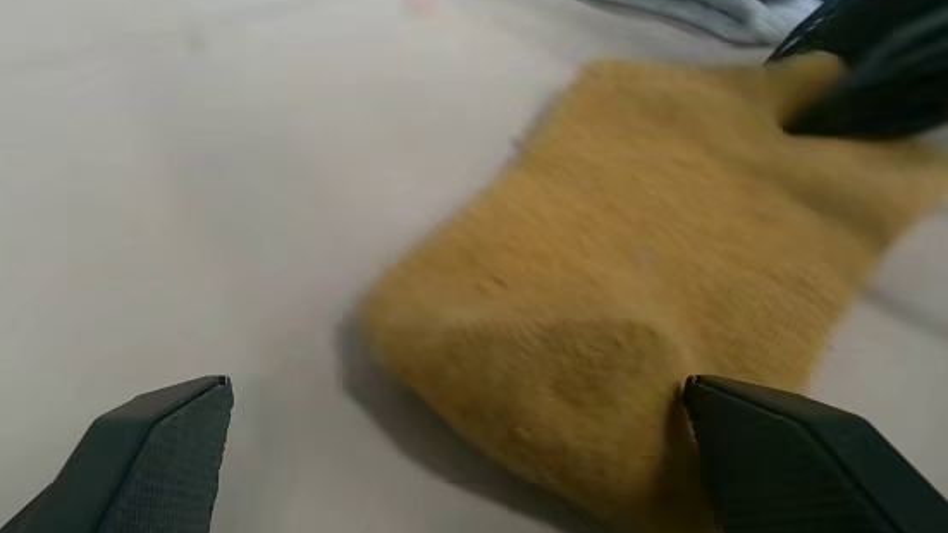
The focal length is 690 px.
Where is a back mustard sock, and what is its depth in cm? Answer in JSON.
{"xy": [666, 238], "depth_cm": 13.5}
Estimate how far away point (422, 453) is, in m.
0.105
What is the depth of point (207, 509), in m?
0.089
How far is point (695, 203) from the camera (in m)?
0.144
